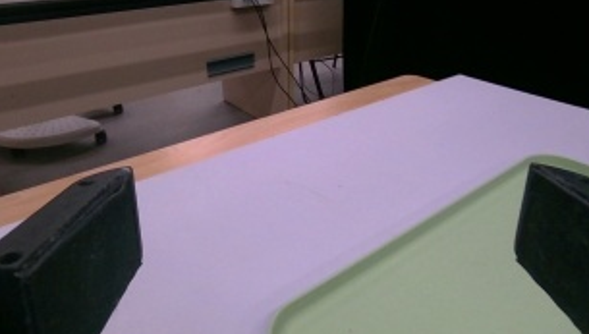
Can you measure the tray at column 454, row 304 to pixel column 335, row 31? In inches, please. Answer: 64.4 inches
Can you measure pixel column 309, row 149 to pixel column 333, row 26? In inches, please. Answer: 55.4 inches
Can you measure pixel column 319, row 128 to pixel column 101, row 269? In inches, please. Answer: 18.3 inches
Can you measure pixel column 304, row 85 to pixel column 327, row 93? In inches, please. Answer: 4.7 inches
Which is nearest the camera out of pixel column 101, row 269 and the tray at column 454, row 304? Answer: pixel column 101, row 269
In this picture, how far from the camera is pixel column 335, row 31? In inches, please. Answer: 70.0 inches
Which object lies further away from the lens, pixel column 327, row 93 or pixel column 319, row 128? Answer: pixel column 327, row 93
